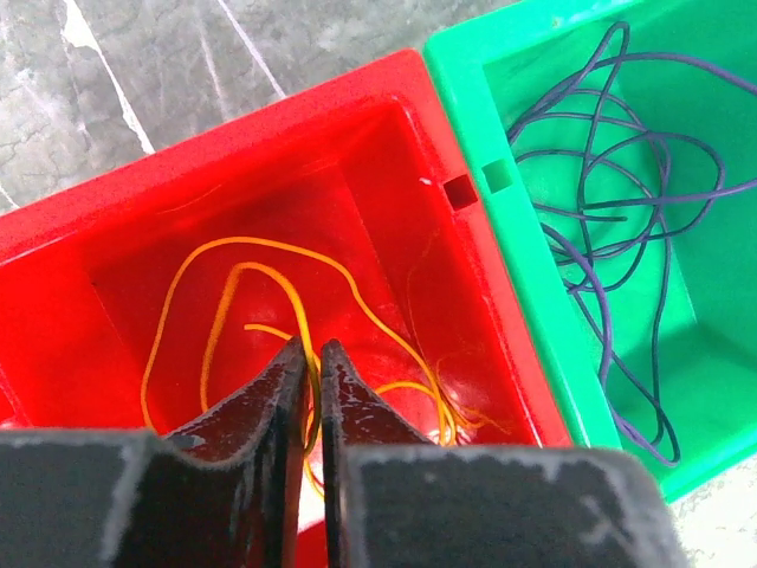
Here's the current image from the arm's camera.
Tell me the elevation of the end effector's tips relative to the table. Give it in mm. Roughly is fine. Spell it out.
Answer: Forty-six millimetres.
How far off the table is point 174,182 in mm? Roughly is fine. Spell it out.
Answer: Seventy-seven millimetres.
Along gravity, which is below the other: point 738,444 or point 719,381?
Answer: Point 719,381.
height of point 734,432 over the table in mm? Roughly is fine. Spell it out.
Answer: Forty-two millimetres.
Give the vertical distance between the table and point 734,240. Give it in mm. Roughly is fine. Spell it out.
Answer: Thirty-one millimetres.
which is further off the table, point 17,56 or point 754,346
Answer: Point 754,346.
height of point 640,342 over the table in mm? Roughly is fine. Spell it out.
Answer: Zero millimetres.
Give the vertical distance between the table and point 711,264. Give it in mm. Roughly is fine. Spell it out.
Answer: Eighteen millimetres.
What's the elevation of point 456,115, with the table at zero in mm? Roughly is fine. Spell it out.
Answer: Seventy-nine millimetres.
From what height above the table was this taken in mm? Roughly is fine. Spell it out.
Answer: One hundred ninety-two millimetres.
